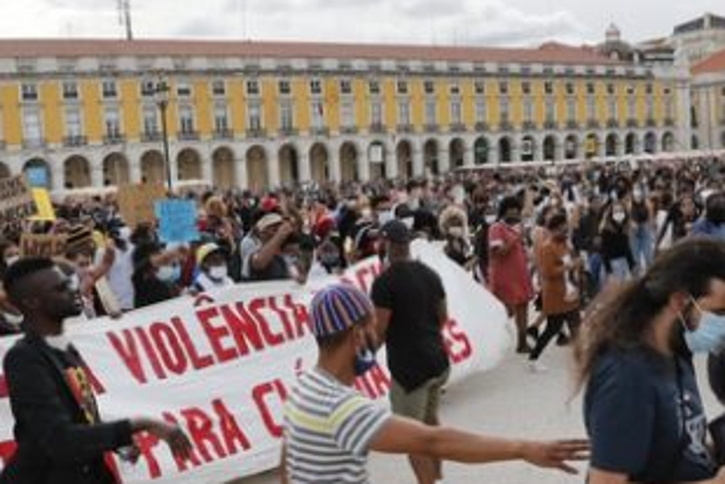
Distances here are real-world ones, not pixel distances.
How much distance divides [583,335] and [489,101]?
78060 mm

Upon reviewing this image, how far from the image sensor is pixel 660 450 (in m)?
2.17

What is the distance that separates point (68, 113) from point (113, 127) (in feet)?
9.20

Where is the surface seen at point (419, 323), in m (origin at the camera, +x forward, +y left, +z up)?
(5.03, -0.30, -0.42)

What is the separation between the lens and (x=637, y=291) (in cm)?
229

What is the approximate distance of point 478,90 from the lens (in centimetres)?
7841

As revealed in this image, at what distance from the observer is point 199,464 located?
567 centimetres

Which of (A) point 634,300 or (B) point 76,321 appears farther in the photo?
(B) point 76,321

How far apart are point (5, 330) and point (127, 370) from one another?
96 cm

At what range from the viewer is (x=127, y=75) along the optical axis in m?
67.1

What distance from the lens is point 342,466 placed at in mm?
2490

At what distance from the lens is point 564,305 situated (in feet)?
28.3

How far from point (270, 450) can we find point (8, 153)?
62745 mm

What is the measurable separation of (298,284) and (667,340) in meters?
4.72

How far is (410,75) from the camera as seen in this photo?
75.4 m

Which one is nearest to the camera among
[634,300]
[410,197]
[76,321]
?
[634,300]

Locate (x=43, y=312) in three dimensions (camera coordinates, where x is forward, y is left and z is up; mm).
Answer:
(3297, 1015, -227)

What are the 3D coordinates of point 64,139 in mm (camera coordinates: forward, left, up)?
(65735, 18843, 6529)

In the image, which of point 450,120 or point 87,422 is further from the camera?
point 450,120

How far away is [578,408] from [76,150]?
62759 millimetres

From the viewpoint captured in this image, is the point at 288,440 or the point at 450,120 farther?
the point at 450,120

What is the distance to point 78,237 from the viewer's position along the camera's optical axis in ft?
30.3

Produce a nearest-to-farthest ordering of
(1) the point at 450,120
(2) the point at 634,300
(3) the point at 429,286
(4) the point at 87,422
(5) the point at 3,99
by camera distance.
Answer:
(2) the point at 634,300
(4) the point at 87,422
(3) the point at 429,286
(5) the point at 3,99
(1) the point at 450,120
